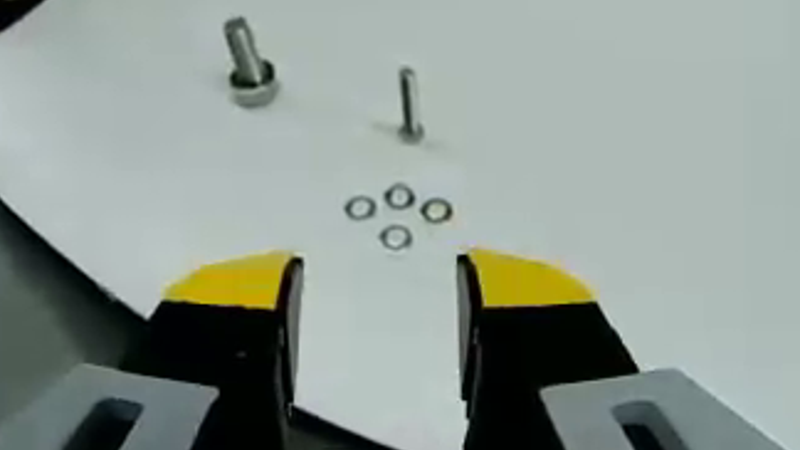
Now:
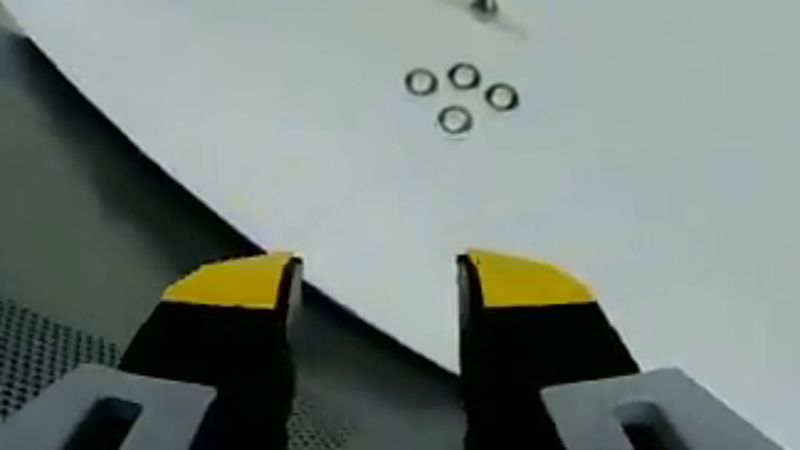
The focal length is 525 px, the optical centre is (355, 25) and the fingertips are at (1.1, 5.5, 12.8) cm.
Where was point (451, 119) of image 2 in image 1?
[392, 237]
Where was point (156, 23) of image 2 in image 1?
[112, 176]
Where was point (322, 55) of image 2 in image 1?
[266, 194]
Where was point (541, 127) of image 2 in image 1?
[478, 231]
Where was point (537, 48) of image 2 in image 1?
[465, 161]
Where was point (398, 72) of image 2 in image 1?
[338, 202]
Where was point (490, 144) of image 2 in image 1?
[430, 255]
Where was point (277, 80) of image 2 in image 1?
[228, 220]
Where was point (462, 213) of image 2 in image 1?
[412, 319]
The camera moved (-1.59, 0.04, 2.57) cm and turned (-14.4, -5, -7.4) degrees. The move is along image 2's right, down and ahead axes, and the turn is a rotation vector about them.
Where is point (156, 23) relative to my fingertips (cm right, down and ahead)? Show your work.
In image 1: (112, 176)
Lens distortion: too large to triangulate
Depth by eye ≈ 34.4 cm
Right of the camera ≈ -13.7 cm
Down from the camera ≈ -0.1 cm
Offset = (right, down, depth) − fingertips = (-13.7, -0.1, 34.4) − (1.1, 5.5, 12.8) = (-14.8, -5.6, 21.6) cm
Would closing now pinch that exact spot? no
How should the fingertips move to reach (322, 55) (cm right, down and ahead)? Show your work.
In image 1: (266, 194)
Lens distortion: too large to triangulate
Depth by eye ≈ 31.4 cm
Right of the camera = (x − centre x) × depth / focal length = (322 − 355) × 31.4 / 525 = -2.0 cm
Down from the camera = (y − centre y) × depth / focal length = (55 − 25) × 31.4 / 525 = 1.8 cm
Offset = (right, down, depth) − fingertips = (-2.0, 1.8, 31.4) − (1.1, 5.5, 12.8) = (-3.1, -3.7, 18.6) cm
Would closing now pinch that exact spot? no
